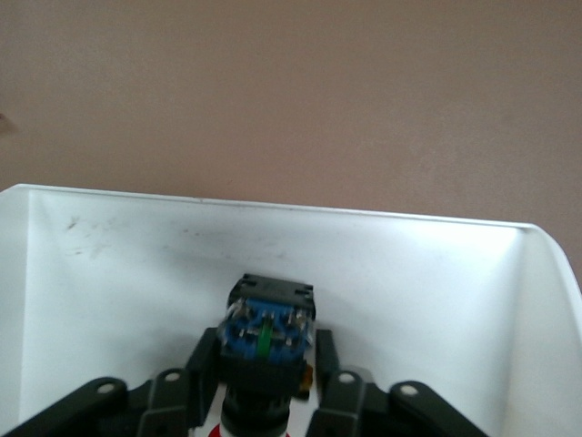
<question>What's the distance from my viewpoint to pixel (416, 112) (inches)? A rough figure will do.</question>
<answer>11 inches, roughly.</answer>
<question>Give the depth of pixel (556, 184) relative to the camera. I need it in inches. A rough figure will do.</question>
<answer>Maybe 11 inches.</answer>
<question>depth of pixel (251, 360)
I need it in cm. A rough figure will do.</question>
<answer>Its depth is about 13 centimetres.</answer>
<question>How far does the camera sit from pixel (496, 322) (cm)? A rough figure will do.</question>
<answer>Estimated at 17 centimetres.</answer>
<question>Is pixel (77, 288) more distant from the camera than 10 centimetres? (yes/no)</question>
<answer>Yes.</answer>
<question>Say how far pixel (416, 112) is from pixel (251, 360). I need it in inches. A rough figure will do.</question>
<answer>I get 10 inches.</answer>
